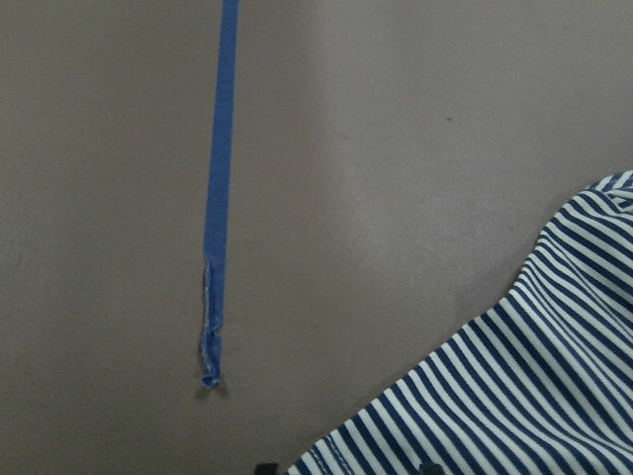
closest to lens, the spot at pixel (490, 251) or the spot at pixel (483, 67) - The spot at pixel (490, 251).
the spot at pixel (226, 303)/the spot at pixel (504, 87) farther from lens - The spot at pixel (504, 87).
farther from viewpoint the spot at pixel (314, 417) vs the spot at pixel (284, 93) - The spot at pixel (284, 93).
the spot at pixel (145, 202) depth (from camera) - 21.2 centimetres.
